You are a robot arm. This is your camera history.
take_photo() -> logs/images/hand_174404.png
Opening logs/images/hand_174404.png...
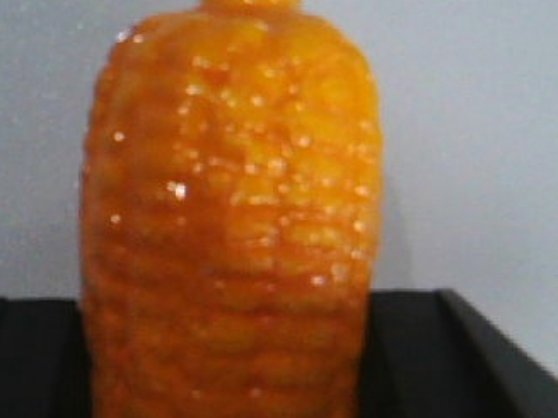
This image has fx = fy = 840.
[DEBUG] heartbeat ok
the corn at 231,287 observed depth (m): 0.098
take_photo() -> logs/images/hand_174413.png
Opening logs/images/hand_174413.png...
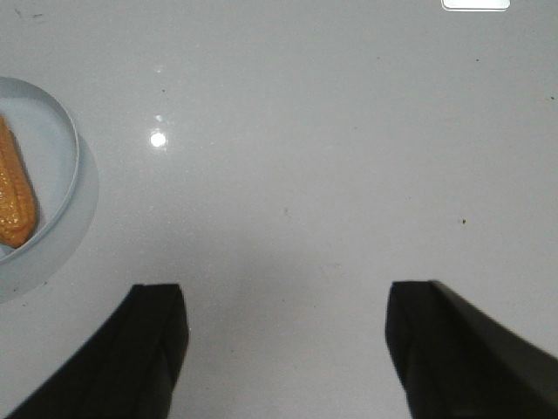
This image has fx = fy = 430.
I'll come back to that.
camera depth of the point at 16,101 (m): 0.403
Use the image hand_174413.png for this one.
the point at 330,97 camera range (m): 0.410
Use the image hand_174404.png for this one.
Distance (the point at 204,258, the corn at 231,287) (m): 0.005
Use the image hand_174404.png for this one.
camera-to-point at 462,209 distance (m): 0.152
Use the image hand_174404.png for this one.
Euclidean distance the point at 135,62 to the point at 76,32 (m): 0.047
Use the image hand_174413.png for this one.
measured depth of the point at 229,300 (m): 0.338
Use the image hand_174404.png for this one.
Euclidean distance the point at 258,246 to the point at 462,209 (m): 0.064
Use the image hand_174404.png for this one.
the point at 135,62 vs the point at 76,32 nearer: point at 135,62
